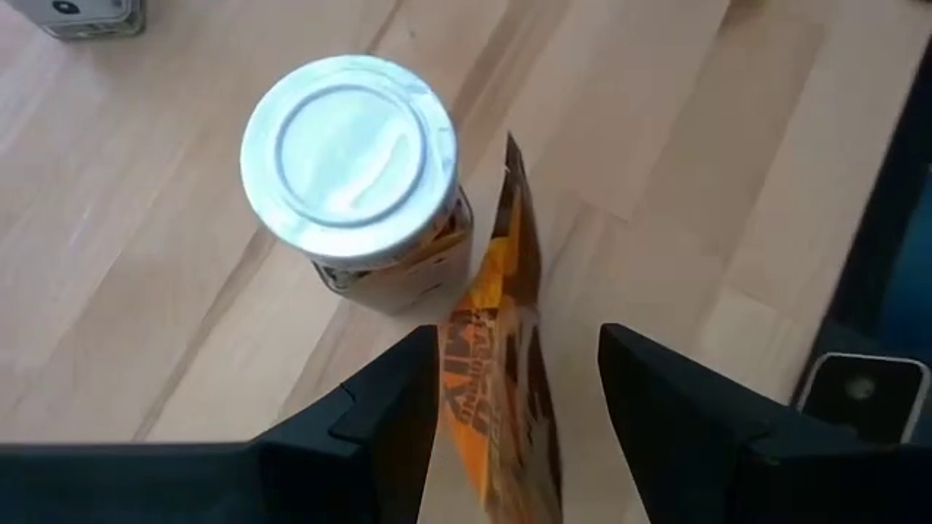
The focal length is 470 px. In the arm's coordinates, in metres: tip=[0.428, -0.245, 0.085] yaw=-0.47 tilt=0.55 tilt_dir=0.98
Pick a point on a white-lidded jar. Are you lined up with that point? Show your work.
White-lidded jar: at (350, 146)
Spot straight below the gripper: (480, 353)
Gap right in the picture ≈ -0.036 m
Gap up in the picture ≈ 0.040 m
Picture right, in the arm's axes = (cos(yaw), sin(yaw)) = (cos(-0.47), sin(-0.47)) = (0.892, -0.453)
Picture up, in the arm's axes = (-sin(yaw), cos(yaw)) = (0.453, 0.892)
Move = gap right · picture right + gap up · picture up = -0.036 · (0.892, -0.453) + 0.040 · (0.453, 0.892) = (-0.014, 0.052) m
Goal = tip + move = (0.428, -0.245) + (-0.014, 0.052) = (0.414, -0.193) m
Length of the move = √((-0.014)² + 0.052²) = 0.054 m
Lined up (within 0.02 m)? 0.054 ≥ 0.02, so no
